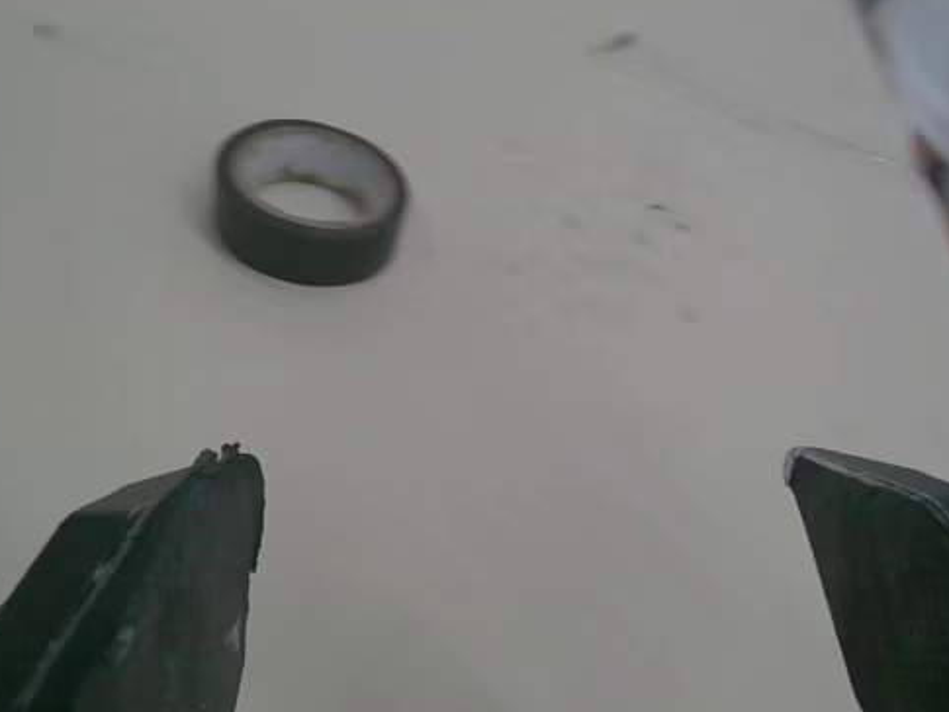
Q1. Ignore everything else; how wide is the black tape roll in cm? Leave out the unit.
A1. 4.8

